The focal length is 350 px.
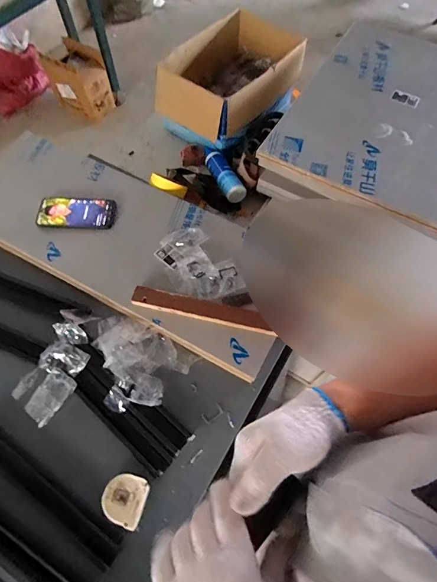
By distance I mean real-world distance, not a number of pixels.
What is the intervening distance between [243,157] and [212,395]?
56.9cm

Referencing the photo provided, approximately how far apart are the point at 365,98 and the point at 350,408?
744 millimetres

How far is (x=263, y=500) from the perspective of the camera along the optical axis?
1.022ft

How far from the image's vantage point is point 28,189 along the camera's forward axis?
164.0 cm

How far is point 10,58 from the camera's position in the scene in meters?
1.79

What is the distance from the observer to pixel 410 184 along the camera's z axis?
780mm

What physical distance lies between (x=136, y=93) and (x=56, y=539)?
202.0 centimetres

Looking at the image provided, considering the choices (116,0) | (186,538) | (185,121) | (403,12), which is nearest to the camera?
(186,538)

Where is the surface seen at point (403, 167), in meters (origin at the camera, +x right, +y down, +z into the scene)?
(0.398, -0.265, 0.759)

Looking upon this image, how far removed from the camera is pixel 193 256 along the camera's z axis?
0.70m

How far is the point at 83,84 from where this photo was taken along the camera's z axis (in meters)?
1.80

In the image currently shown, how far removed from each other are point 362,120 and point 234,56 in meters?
0.44

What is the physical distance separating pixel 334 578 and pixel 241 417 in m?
0.37

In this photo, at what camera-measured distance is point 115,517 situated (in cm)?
53.5

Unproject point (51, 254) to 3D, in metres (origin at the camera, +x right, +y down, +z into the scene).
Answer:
(-0.342, -0.076, 0.722)

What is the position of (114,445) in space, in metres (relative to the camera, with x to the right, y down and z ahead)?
(-0.174, 0.260, 0.591)

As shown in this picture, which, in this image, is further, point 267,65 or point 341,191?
point 267,65

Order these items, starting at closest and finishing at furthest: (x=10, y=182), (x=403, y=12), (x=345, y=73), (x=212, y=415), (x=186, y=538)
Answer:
(x=186, y=538) < (x=212, y=415) < (x=345, y=73) < (x=10, y=182) < (x=403, y=12)

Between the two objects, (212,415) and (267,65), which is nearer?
(212,415)

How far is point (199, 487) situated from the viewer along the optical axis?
57.5 centimetres

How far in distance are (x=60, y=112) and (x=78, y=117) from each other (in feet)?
0.52

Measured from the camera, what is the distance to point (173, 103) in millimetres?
884

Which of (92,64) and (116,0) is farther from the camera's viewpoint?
(116,0)
